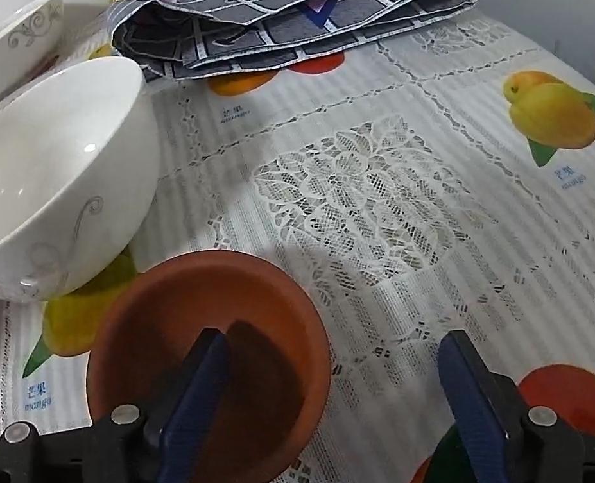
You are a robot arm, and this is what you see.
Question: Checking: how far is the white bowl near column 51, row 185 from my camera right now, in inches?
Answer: 7.3

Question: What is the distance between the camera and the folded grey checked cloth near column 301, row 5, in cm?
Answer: 23.1

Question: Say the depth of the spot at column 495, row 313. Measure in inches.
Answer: 4.7

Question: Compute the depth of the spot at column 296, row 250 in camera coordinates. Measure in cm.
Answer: 14.8

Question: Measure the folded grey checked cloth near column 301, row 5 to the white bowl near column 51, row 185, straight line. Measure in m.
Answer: 0.191

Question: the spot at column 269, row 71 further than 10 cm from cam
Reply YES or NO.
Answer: YES

